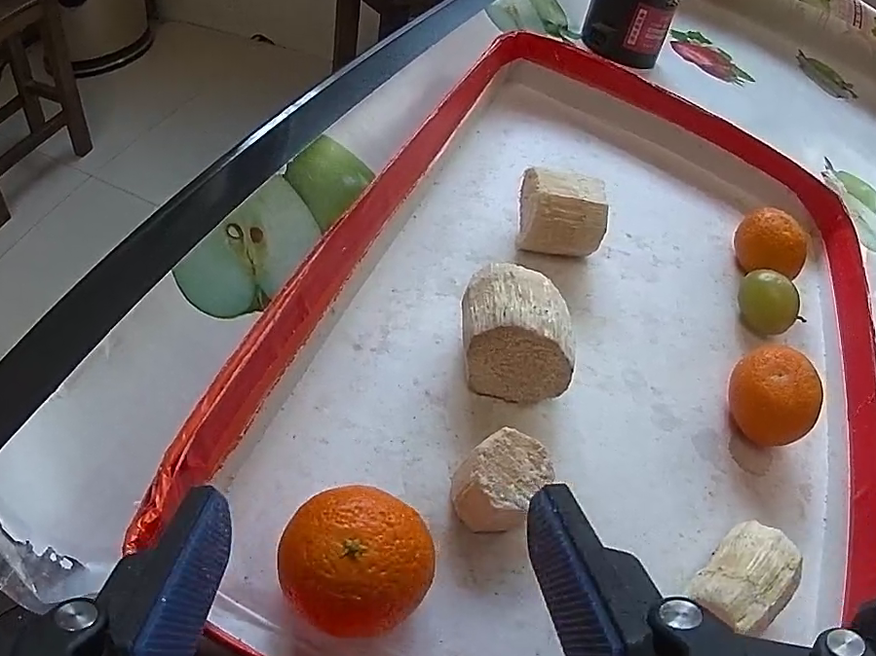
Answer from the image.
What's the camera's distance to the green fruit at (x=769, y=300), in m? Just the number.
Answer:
0.203
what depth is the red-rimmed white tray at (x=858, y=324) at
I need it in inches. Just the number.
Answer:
7.9
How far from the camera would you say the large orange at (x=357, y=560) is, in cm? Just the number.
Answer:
12.2
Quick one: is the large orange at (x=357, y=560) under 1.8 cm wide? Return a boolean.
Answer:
false
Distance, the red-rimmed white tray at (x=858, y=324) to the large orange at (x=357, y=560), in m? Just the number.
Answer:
0.235
